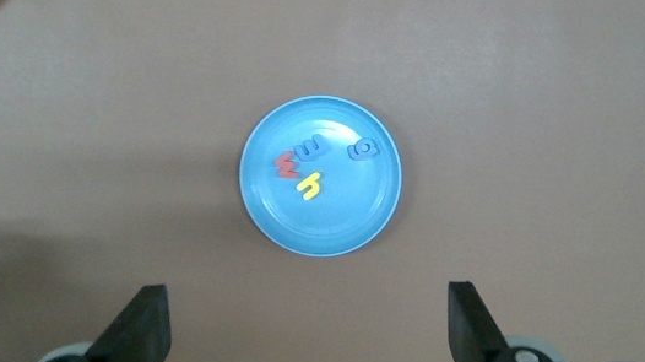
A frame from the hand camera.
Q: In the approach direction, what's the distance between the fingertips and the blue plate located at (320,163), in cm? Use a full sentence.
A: Ignoring sideways offset, the blue plate is ahead of the fingertips along the approach axis by 42.9cm.
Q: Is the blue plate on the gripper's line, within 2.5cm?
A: No.
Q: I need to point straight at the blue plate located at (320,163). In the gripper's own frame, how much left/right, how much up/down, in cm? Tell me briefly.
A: Shift 1.1cm to the left and 4.8cm down.
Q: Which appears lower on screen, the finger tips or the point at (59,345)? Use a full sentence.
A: In the picture, the point at (59,345) appears lower than the finger tips.
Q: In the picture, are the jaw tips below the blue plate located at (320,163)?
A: Yes.
